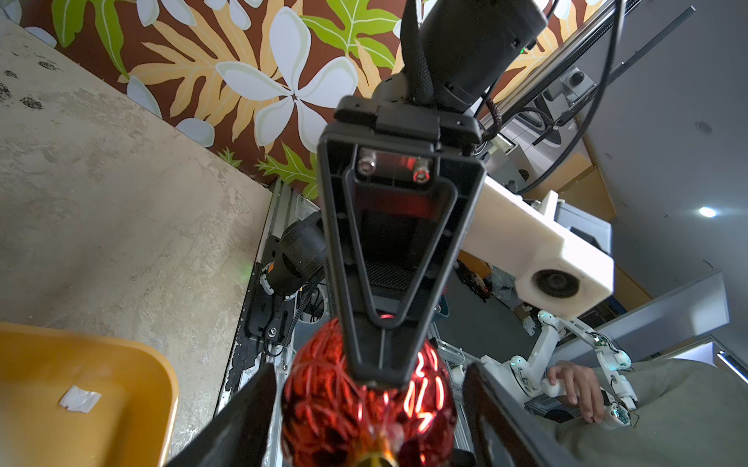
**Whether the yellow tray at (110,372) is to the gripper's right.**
no

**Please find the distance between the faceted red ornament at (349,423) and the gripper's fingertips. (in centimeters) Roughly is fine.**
Looks like 3 centimeters.

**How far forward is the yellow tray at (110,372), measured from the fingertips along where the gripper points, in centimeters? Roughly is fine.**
9 centimeters ahead.

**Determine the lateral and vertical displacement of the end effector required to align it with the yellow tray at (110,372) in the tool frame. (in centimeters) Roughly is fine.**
Shift 23 centimeters to the left and 12 centimeters down.

